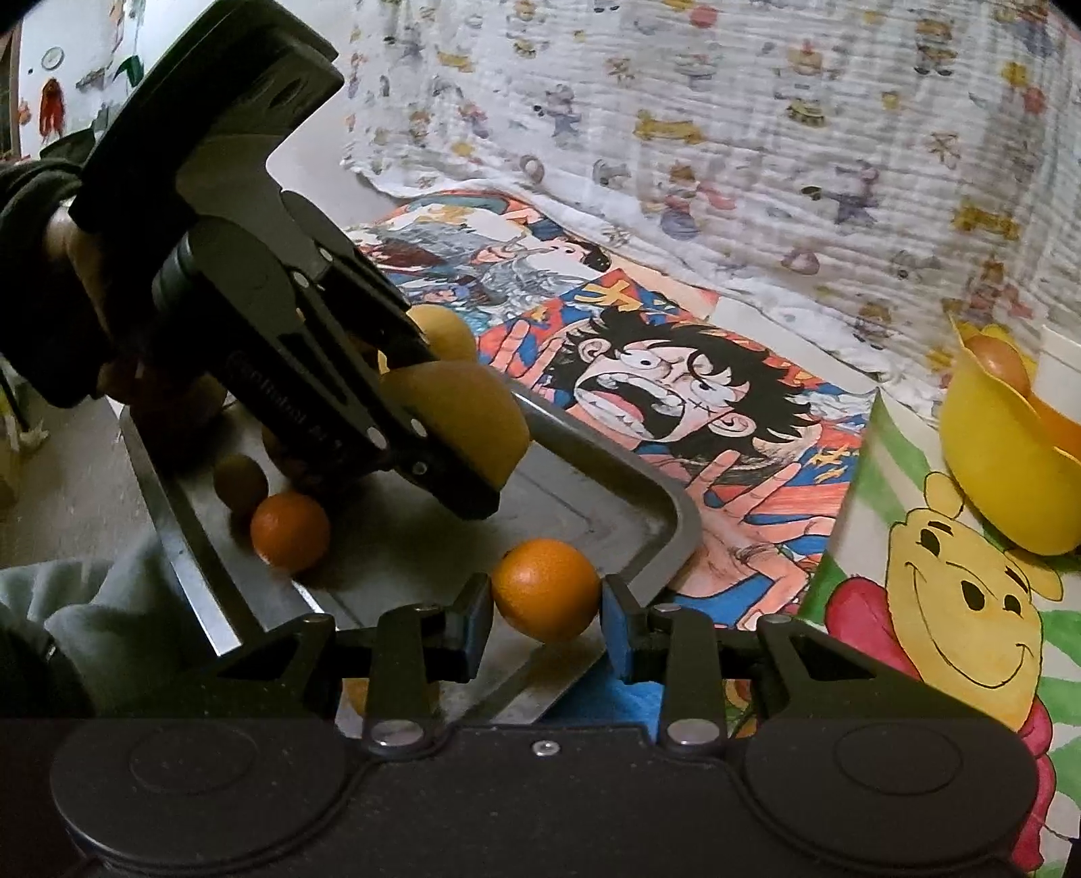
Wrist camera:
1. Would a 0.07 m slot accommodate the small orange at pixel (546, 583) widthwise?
Yes
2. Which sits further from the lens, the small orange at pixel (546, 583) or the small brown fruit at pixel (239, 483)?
The small brown fruit
